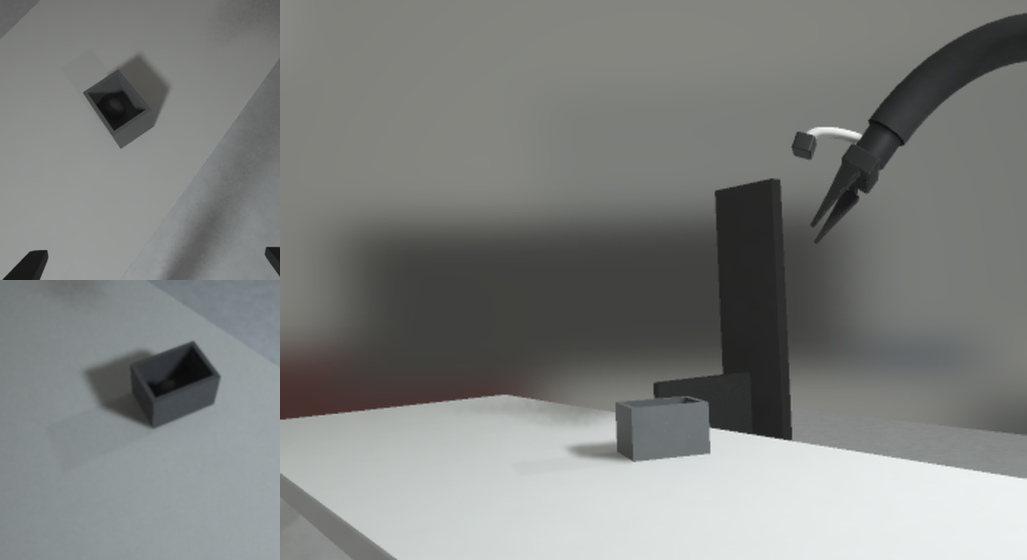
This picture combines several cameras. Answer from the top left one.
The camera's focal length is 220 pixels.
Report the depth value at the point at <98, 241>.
around 34.9 centimetres
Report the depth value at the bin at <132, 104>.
around 42.2 centimetres
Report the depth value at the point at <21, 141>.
around 42.7 centimetres
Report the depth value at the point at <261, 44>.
around 43.9 centimetres
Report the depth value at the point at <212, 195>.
around 111.5 centimetres
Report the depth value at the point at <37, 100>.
around 45.6 centimetres
